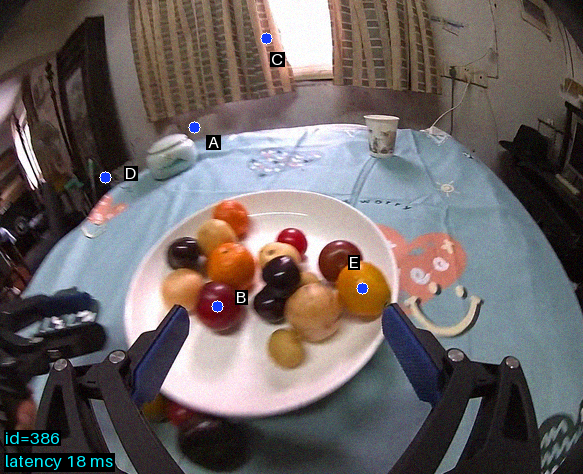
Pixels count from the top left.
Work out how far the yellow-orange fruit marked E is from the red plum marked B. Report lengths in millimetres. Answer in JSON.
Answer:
{"value_mm": 107}
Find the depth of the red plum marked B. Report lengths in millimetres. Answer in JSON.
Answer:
{"value_mm": 166}
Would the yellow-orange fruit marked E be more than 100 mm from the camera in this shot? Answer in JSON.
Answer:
{"value": true}
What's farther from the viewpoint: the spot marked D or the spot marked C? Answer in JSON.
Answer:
{"value": "spot marked D"}
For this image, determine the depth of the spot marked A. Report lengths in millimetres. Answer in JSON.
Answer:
{"value_mm": 1173}
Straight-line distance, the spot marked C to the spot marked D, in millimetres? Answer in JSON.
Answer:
{"value_mm": 1364}
